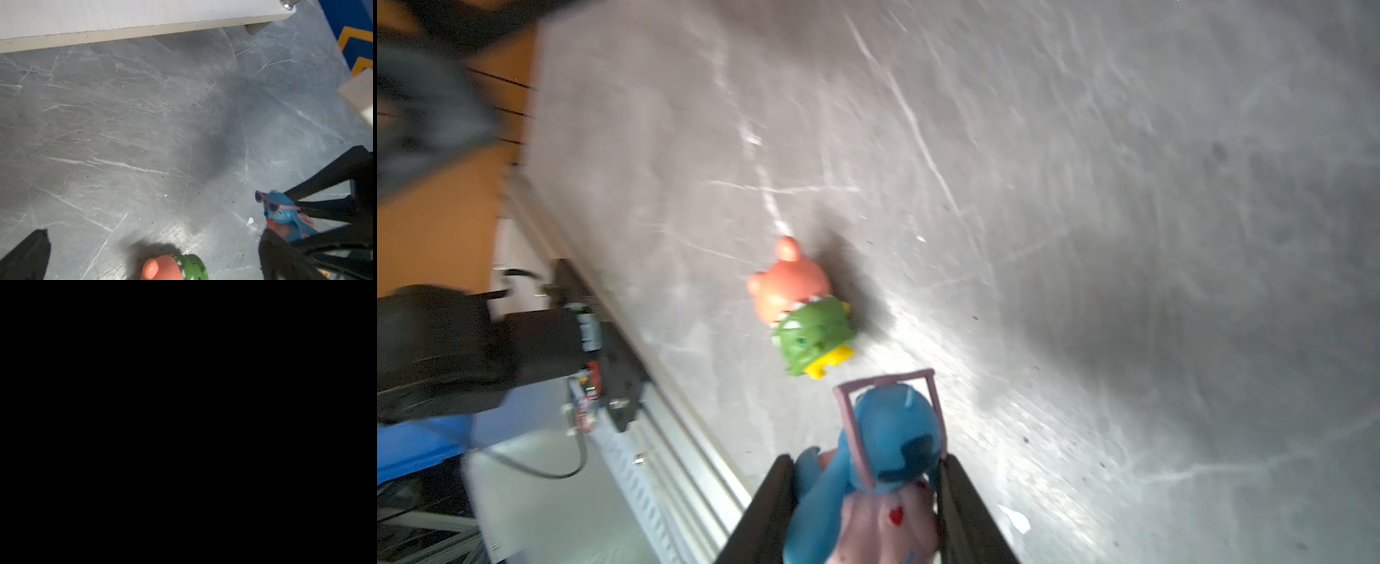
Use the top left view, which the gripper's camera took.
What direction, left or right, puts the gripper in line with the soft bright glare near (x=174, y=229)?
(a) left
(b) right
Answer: b
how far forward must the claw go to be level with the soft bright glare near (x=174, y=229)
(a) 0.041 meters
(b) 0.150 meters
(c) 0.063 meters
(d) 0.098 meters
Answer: d
